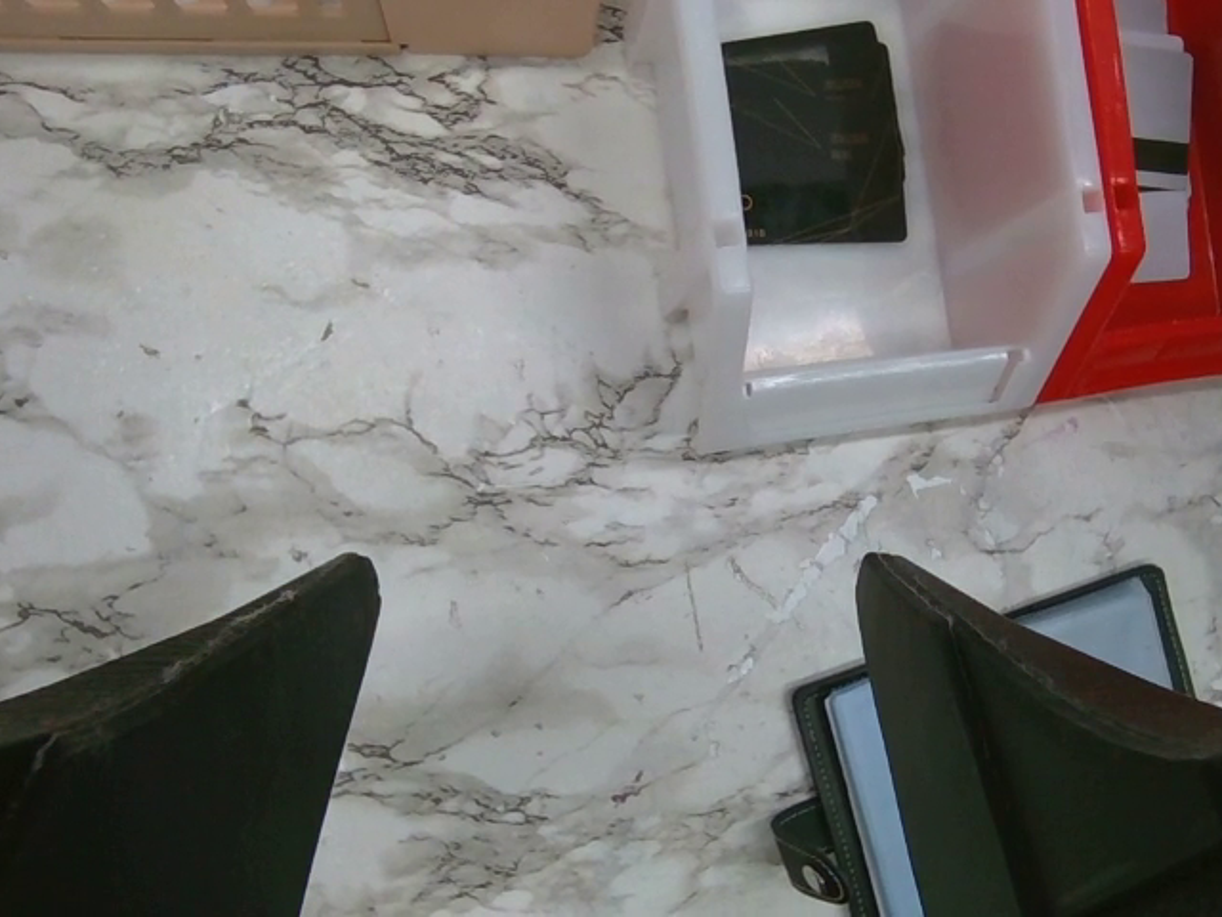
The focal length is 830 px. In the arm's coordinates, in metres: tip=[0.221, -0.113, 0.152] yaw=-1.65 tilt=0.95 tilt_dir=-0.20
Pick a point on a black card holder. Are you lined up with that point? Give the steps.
Black card holder: at (812, 826)
Where the gripper would land if lowered straight down: (567, 549)
Offset right in the image ≈ 0.088 m
Offset up in the image ≈ -0.100 m
Image right, in the arm's axes = (cos(yaw), sin(yaw)) = (cos(-1.65), sin(-1.65)) = (-0.079, -0.997)
Image up, in the arm's axes = (-sin(yaw), cos(yaw)) = (0.997, -0.079)
Move = offset right × image right + offset up × image up = 0.088 × (-0.079, -0.997) + (-0.100) × (0.997, -0.079) = (-0.107, -0.080) m
Target = tip + move = (0.221, -0.113) + (-0.107, -0.080) = (0.114, -0.193) m
Length of the move = √((-0.107)² + (-0.080)²) = 0.134 m
Lined up (within 0.02 m)? 0.134 ≥ 0.02, so no
